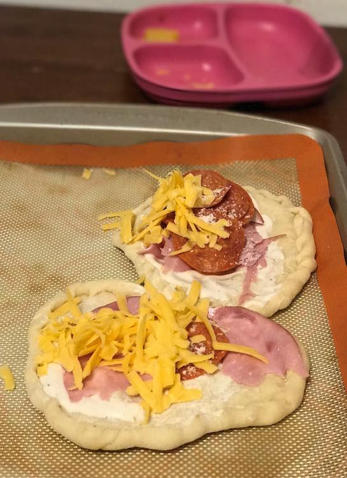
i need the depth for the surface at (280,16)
68.8 centimeters

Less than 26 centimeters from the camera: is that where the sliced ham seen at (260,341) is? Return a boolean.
false

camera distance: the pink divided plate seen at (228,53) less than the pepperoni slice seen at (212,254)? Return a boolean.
false

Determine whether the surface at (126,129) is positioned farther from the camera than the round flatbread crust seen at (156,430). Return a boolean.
true

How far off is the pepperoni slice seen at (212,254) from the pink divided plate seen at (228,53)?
23.3 centimeters

